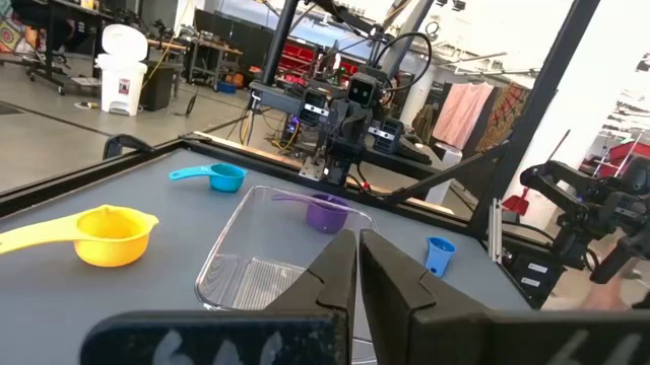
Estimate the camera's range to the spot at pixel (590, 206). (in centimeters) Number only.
73.8
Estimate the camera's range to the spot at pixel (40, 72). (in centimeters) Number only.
370.7
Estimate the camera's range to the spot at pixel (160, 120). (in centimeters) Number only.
384.7
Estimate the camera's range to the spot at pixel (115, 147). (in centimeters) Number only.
60.0
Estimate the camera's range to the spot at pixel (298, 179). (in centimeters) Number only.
75.7
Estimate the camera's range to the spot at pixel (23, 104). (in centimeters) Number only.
301.0
